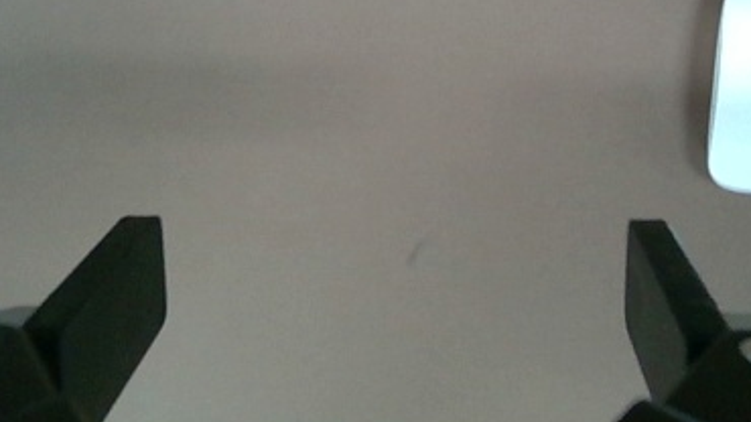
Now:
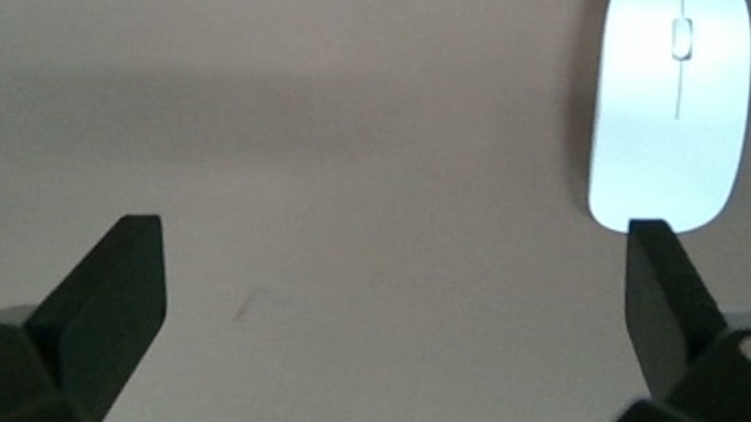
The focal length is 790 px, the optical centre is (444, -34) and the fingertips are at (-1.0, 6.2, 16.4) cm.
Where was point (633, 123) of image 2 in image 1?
[746, 96]
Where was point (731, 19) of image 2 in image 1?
out of view
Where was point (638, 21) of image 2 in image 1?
[749, 11]
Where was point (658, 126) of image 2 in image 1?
out of view
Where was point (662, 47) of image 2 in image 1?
out of view
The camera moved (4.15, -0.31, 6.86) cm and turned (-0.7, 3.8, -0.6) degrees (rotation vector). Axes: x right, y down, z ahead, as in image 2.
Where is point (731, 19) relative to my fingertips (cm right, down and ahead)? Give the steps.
Same point in image 1: out of view, so can't triangulate
Depth ~ 29.3 cm
Right of the camera = (x - centre x) * depth / focal length = (731 - 444) * 29.3 / 790 = 10.6 cm
Down from the camera = (y - centre y) * depth / focal length = (19 - (-34)) * 29.3 / 790 = 2.0 cm
From the fingertips = (right, down, depth) - fingertips = (10.6, 2.0, 29.3) - (-1.0, 6.2, 16.4) = (11.6, -4.2, 12.9) cm
Between the fingers? no
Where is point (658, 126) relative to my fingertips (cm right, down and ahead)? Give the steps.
Same point in image 1: out of view, so can't triangulate
Depth ~ 29.5 cm
Right of the camera = (x - centre x) * depth / focal length = (658 - 444) * 29.5 / 790 = 8.0 cm
Down from the camera = (y - centre y) * depth / focal length = (126 - (-34)) * 29.5 / 790 = 6.0 cm
From the fingertips = (right, down, depth) - fingertips = (8.0, 6.0, 29.5) - (-1.0, 6.2, 16.4) = (9.0, -0.2, 13.1) cm
Between the fingers? no
